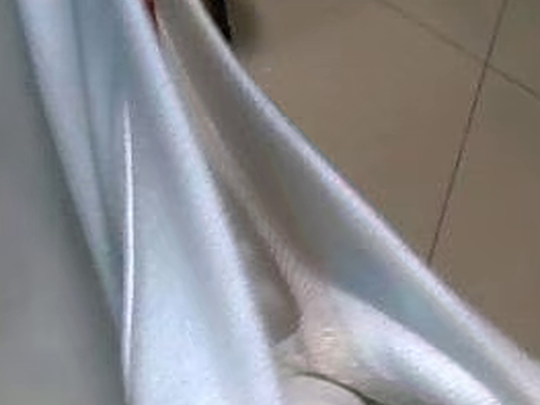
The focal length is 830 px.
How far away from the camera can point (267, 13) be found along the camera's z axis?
1.081m

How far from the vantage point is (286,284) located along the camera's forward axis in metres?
0.092

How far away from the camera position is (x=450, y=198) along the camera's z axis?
1.044 metres

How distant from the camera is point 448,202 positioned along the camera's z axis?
104.0 centimetres

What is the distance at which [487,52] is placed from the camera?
115.2cm

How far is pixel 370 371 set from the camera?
8.1cm

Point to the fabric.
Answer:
[142, 336]

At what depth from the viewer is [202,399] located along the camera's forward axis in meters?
0.066

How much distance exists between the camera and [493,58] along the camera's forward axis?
1150mm
